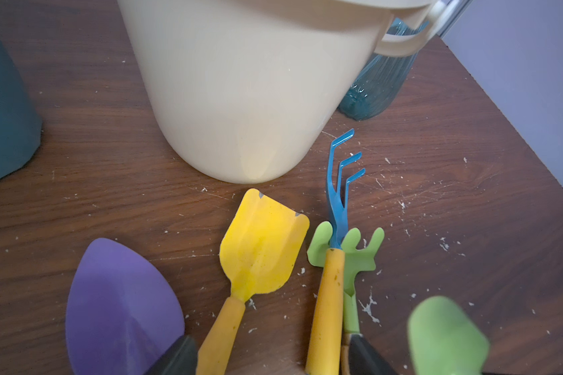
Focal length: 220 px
[request] Would a gripper moving from the yellow scoop-shaped trowel at pixel (261,245) to the purple pointed trowel at pixel (123,315) need to go leftward in the frame?
[reply] yes
[request] In a copy of this image mirrored left-to-right, is the purple pointed trowel at pixel (123,315) to the left or right of the lime-green flat rake at pixel (358,262)?
[reply] right
[request] Taking rightward in the camera view as positive, is the sideways position of the lime-green flat rake at pixel (358,262) minus that of the gripper negative or positive?
[reply] positive
